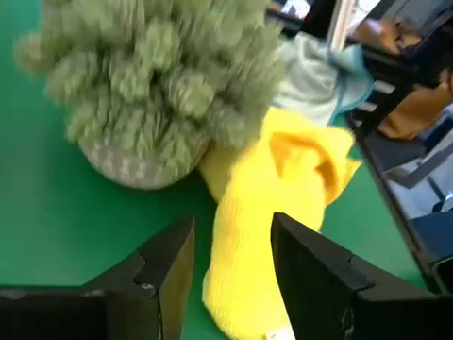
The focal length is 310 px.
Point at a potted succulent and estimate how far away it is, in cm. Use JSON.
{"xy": [160, 67], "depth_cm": 12.8}
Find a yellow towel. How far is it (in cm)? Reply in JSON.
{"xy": [286, 176], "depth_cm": 17.8}
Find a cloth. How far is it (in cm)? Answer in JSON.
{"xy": [327, 86], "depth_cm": 36.4}
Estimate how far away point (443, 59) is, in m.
0.536
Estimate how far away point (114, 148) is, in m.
0.173
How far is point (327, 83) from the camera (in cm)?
36.6
